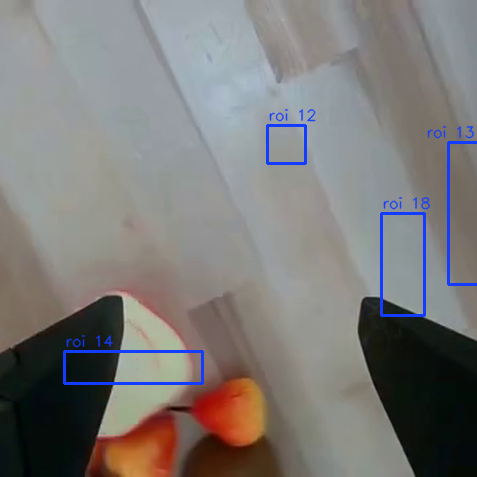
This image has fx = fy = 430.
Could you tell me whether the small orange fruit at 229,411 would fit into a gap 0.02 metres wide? no
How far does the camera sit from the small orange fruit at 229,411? 0.199 metres
